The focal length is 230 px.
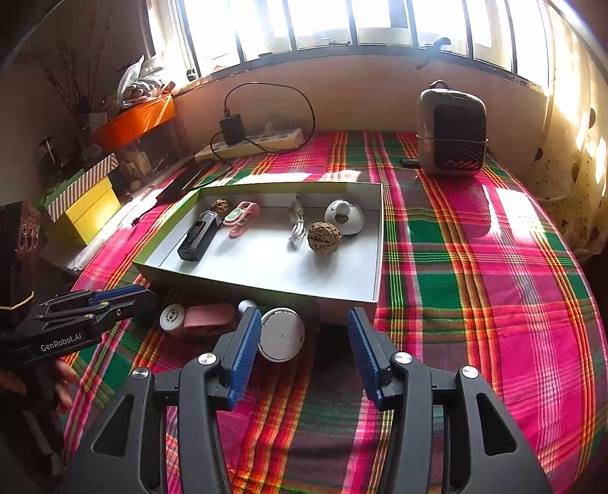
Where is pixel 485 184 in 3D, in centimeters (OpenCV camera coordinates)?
(28.9, -11.1, 27.4)

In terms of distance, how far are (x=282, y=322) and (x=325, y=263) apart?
0.283 feet

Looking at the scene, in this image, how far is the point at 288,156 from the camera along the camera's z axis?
41.7cm

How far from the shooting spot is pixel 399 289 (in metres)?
0.178

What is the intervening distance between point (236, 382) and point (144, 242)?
32.1cm

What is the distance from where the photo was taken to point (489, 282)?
161mm

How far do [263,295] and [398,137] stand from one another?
1.531ft

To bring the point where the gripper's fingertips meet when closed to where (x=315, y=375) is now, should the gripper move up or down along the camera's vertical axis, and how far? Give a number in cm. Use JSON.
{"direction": "down", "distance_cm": 4.4}

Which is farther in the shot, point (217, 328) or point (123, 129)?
point (123, 129)

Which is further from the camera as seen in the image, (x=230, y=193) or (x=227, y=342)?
(x=230, y=193)

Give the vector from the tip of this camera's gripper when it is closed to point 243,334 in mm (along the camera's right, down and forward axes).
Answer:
(-26, -3, -37)

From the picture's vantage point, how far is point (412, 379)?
6.4 cm

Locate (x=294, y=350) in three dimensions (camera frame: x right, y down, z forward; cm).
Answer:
(-0.5, 6.0, 13.8)

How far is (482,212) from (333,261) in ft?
0.680

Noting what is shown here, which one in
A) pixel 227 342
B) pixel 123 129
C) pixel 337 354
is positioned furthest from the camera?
pixel 123 129

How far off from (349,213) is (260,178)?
19.2 centimetres

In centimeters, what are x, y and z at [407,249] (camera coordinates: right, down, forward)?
(10.0, -0.5, 20.7)

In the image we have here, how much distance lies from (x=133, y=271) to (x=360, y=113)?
554mm

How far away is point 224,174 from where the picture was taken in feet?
1.344

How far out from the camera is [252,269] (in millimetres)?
218

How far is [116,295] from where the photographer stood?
0.519 feet

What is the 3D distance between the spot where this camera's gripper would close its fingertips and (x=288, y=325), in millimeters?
15

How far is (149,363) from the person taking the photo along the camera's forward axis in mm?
159

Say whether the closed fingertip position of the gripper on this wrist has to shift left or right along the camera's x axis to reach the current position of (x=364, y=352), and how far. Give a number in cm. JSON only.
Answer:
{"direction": "right", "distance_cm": 2.3}

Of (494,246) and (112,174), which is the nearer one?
(494,246)

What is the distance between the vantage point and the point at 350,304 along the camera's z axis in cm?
14.2

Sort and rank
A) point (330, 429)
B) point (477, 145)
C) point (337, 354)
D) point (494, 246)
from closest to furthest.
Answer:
point (330, 429) < point (337, 354) < point (494, 246) < point (477, 145)
